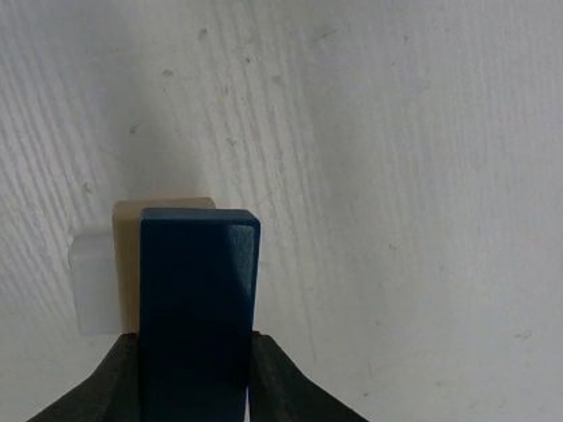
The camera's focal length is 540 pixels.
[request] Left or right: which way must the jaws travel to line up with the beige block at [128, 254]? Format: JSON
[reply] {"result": "left"}
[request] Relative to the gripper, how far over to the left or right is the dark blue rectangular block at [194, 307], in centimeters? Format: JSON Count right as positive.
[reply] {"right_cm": -0.1}
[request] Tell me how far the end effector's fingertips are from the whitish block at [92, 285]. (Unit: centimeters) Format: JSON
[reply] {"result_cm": 4.8}
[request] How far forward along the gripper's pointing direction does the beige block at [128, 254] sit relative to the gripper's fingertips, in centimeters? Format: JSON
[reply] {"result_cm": 1.1}
